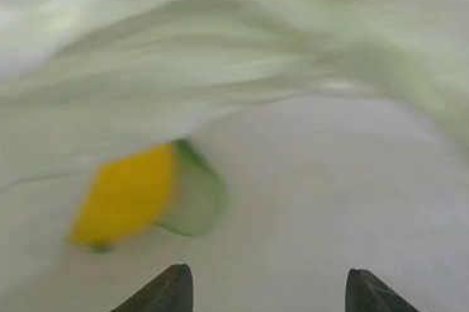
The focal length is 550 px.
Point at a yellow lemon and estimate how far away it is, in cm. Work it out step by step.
Pixel: (131, 192)
Endpoints: (75, 221), (175, 171)
Size in the image = √((175 − 75)² + (221 − 171)²) = 112 px
Real size ≈ 4.4 cm
Depth = focal length × real size ÷ size in the image = 550 × 4.4 ÷ 112 = 21.6 cm
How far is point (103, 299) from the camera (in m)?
0.213
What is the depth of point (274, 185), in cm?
21.3
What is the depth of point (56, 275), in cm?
21.6
